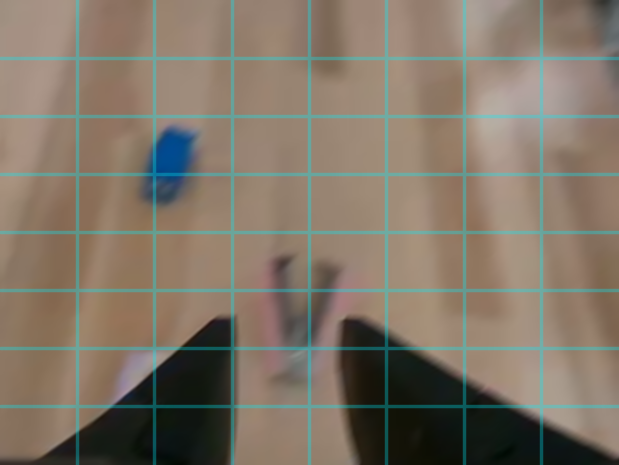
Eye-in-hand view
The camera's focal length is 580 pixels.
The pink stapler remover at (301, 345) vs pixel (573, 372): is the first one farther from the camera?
Nope.
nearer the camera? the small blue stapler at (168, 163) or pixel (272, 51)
small blue stapler at (168, 163)
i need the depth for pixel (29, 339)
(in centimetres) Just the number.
23.4
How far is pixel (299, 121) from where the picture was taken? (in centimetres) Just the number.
34.9
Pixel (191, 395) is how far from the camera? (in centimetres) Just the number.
7.1
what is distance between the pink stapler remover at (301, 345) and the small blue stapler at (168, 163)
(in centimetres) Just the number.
10.7
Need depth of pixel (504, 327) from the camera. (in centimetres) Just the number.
32.7
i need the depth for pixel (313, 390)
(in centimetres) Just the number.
27.0
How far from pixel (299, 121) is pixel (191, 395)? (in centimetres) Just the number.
29.1
